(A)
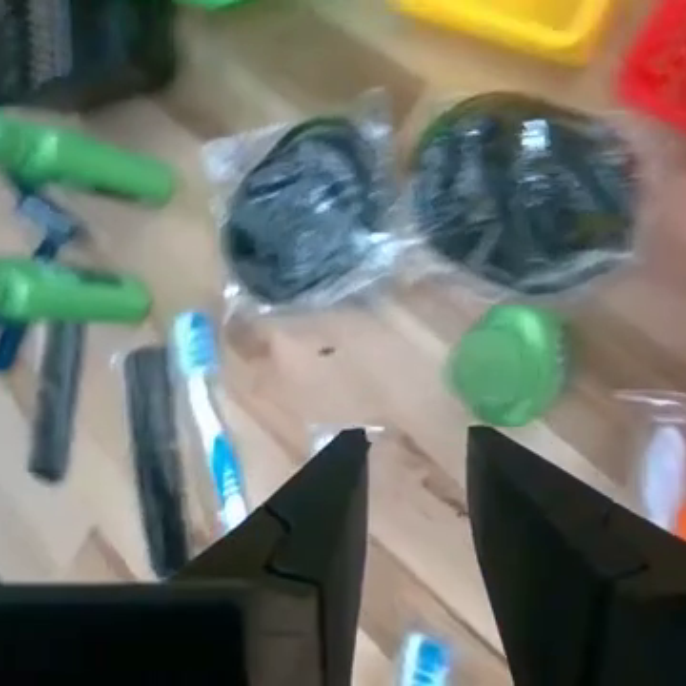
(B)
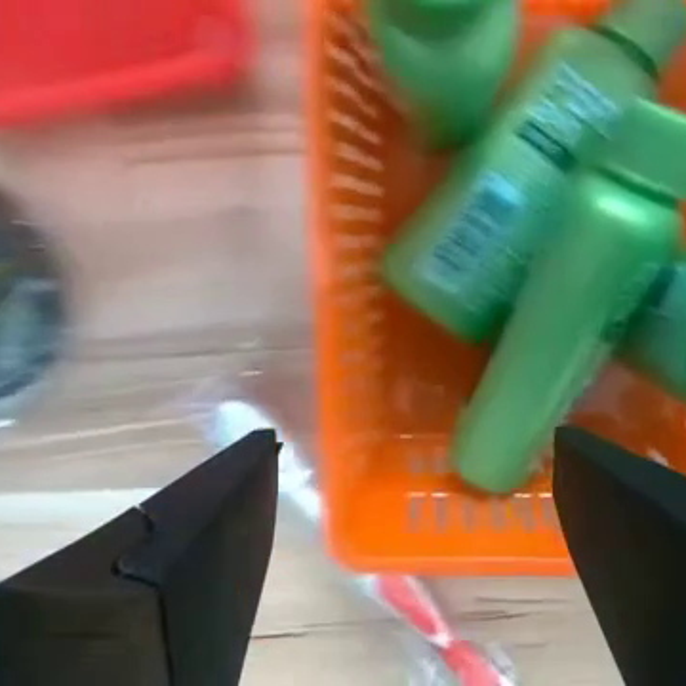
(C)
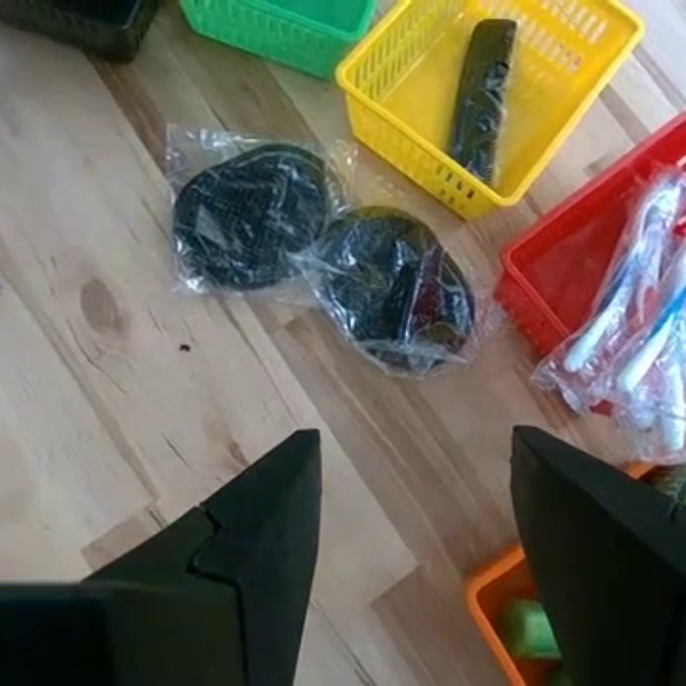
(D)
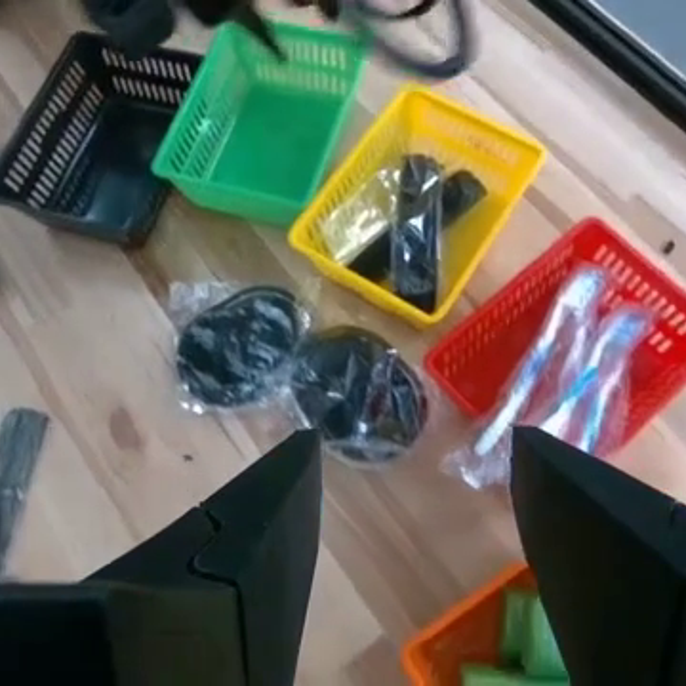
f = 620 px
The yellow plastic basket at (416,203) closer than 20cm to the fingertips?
No.
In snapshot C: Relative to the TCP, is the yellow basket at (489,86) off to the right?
Yes.
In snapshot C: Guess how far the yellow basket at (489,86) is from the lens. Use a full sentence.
Measured from the camera, the yellow basket at (489,86) is 36.8cm away.
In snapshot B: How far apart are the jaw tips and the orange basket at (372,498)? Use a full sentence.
The orange basket at (372,498) is located 5.7cm from the end effector's fingertips.
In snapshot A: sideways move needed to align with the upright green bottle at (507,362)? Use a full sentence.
The lateral move that lines the hand up with the upright green bottle at (507,362) is 2.8cm to the right.
